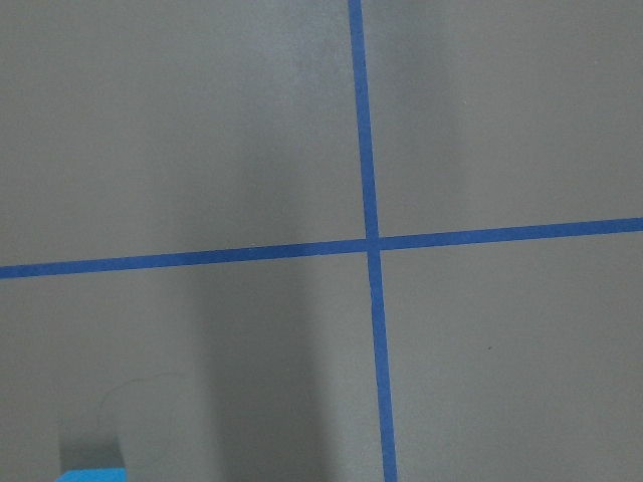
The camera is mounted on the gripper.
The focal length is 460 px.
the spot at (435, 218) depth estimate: 360 mm
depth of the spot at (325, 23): 369 mm
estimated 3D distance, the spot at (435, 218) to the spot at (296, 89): 150 mm
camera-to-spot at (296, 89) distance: 369 mm
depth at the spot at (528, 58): 357 mm
